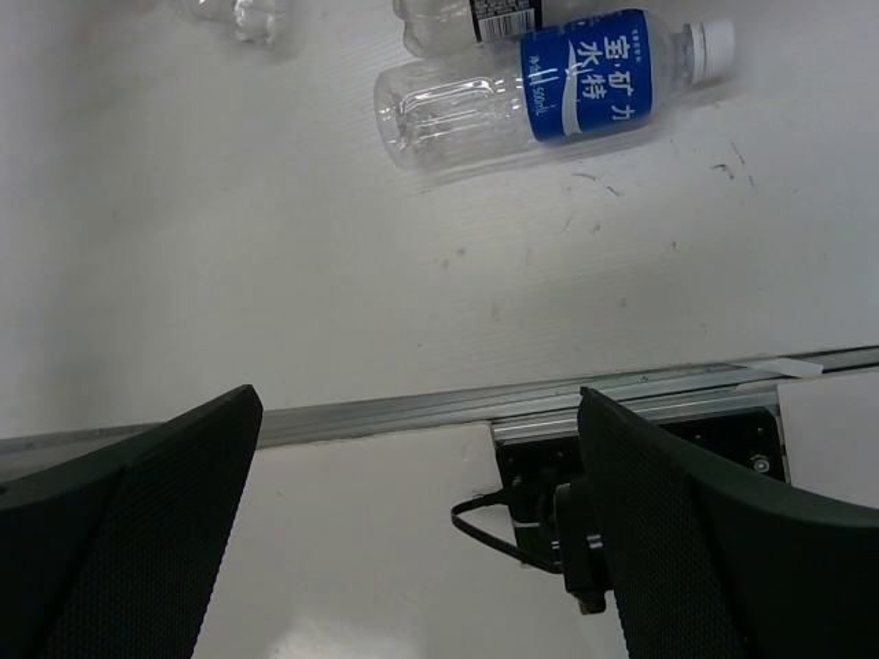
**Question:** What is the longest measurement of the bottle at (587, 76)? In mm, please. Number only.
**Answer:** 231

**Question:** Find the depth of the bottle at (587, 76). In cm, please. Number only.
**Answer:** 29.4

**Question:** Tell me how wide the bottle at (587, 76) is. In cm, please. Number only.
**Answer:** 6.1

